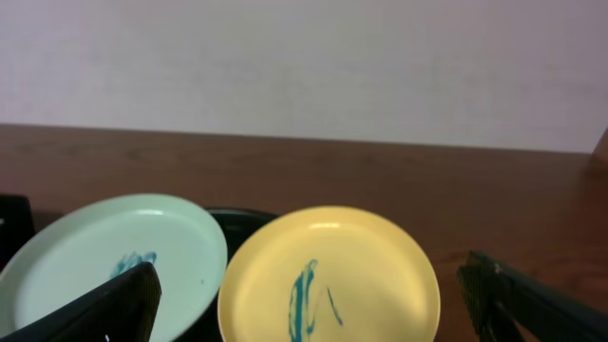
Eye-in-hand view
Q1. How far does the camera sit from pixel (360, 84)?
A1. Approximately 56.7cm.

Q2. quick check: pixel (210, 194) or pixel (598, 115) closer to cam?
A2. Pixel (210, 194).

Q3. distance pixel (360, 84) and pixel (388, 172)
A3. Approximately 17.3cm.

Q4. So how far away from us is pixel (154, 96) in this picture?
A4. Approximately 59.0cm.

Q5. What's the z-distance of pixel (388, 172) from the camera?
A5. Approximately 52.0cm.

Q6. I'd like the distance from the camera to pixel (376, 149).
A6. Approximately 59.9cm.

